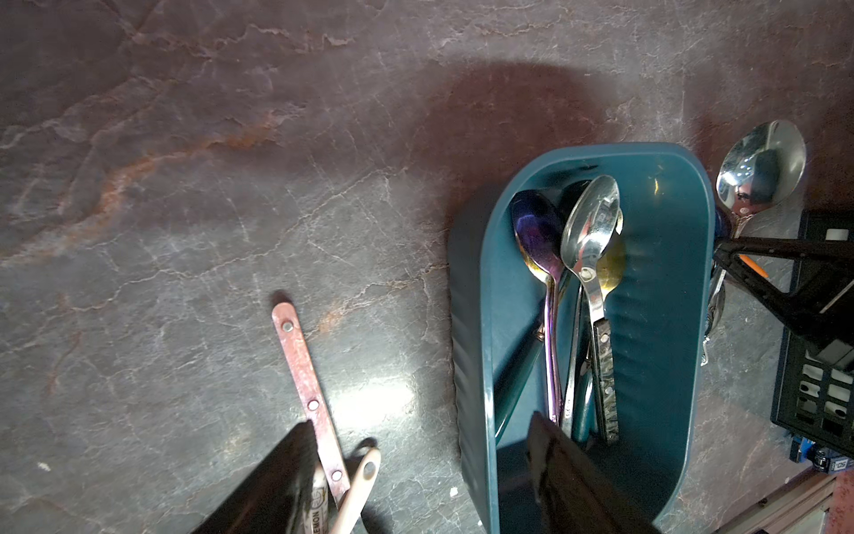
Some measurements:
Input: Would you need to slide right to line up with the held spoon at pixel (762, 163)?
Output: Yes.
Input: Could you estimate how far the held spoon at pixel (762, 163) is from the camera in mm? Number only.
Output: 252
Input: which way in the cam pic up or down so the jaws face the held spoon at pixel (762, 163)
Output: up
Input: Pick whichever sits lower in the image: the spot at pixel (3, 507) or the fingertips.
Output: The spot at pixel (3, 507).
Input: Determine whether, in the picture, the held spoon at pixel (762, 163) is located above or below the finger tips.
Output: Above.
